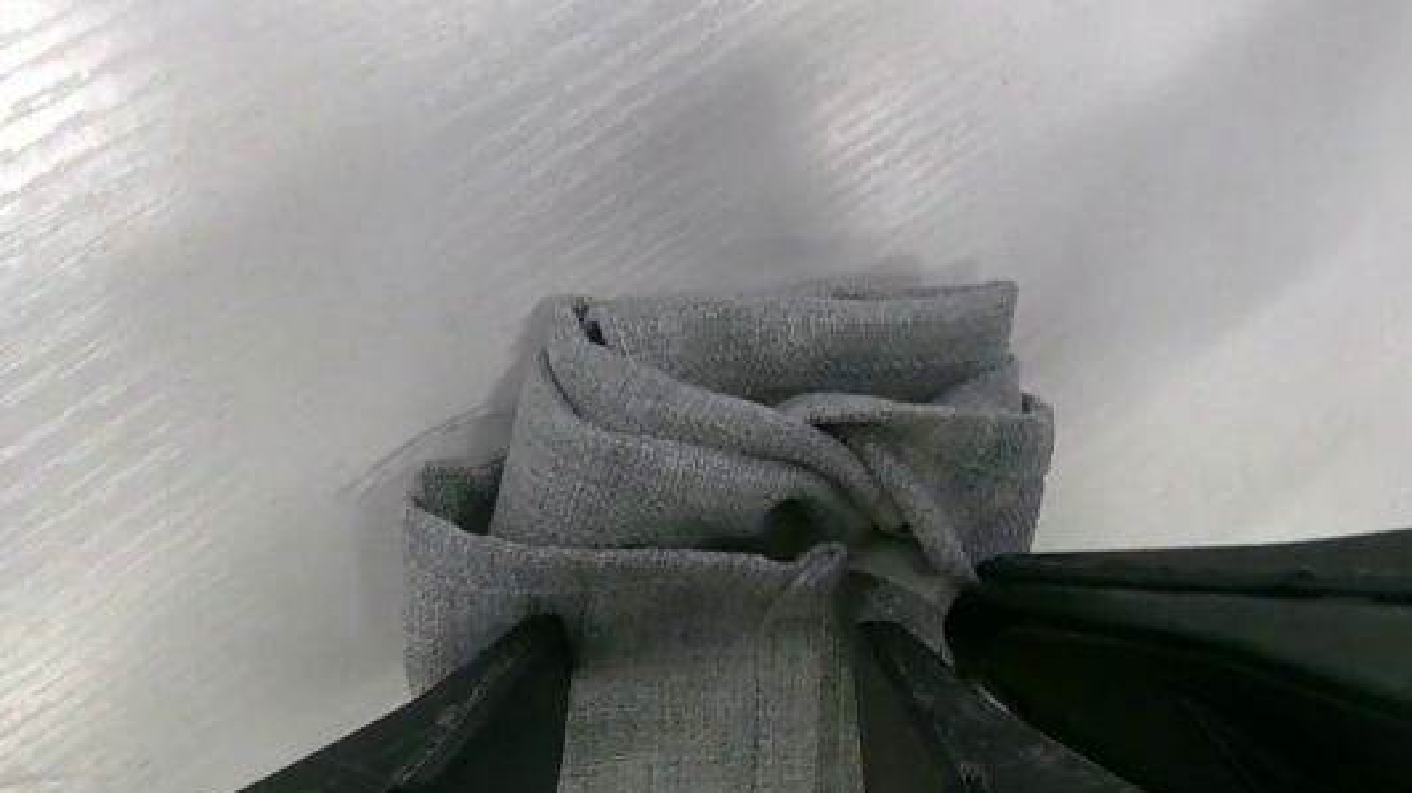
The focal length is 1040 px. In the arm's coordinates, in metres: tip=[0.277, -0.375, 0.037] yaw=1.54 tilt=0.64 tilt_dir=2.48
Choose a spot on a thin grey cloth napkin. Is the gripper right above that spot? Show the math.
Thin grey cloth napkin: pixel (733, 476)
Spot straight below the gripper: (705, 631)
Gap right in the picture ≈ 0.002 m
Gap up in the picture ≈ 0.025 m
Picture right, in the arm's axes = (cos(yaw), sin(yaw)) = (cos(1.54), sin(1.54)) = (0.031, 1.000)
Picture up, in the arm's axes = (-sin(yaw), cos(yaw)) = (-1.000, 0.031)
Move = gap right * picture right + gap up * picture up = 0.002 * (0.031, 1.000) + 0.025 * (-1.000, 0.031) = (-0.025, 0.003) m
Goal = tip + move = (0.277, -0.375) + (-0.025, 0.003) = (0.252, -0.372) m
Distance to move = sqrt((-0.025)^2 + 0.003^2) = 0.025 m
Lined up (within 0.02 m)? 0.025 >= 0.02, so no
